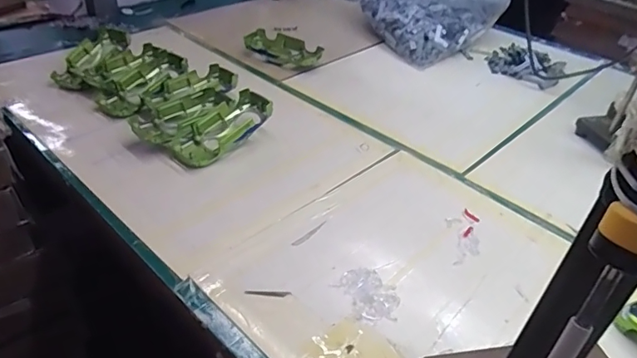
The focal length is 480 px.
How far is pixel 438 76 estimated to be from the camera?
2.670 ft

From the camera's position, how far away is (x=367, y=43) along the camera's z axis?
0.886m

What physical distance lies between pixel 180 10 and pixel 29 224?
0.572m

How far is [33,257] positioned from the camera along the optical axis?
56.6 centimetres

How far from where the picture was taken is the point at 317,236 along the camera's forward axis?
0.482 meters

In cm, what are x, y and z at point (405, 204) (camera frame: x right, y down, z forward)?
(9.7, 2.9, 53.6)

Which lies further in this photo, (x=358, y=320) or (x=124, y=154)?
(x=124, y=154)

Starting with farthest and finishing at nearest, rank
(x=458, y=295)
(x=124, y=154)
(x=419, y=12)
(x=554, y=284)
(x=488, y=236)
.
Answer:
1. (x=419, y=12)
2. (x=124, y=154)
3. (x=488, y=236)
4. (x=458, y=295)
5. (x=554, y=284)

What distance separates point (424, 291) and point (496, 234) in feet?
0.387

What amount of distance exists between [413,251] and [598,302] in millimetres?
261

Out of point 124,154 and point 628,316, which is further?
point 124,154

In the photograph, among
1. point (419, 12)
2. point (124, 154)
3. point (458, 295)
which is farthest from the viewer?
point (419, 12)

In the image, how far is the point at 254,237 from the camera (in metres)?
0.472

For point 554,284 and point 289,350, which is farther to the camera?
point 289,350

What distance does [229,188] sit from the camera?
1.737ft

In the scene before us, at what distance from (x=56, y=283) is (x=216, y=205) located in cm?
25.2

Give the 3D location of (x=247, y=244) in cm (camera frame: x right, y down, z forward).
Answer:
(-6.9, 6.4, 46.5)

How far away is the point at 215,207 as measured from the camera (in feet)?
1.660

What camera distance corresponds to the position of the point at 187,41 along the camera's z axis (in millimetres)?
851

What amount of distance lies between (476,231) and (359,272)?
144mm

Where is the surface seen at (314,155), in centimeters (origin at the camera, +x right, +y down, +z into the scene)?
(-0.5, -2.9, 59.9)

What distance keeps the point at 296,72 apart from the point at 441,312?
19.23 inches

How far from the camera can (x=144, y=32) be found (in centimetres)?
83.5
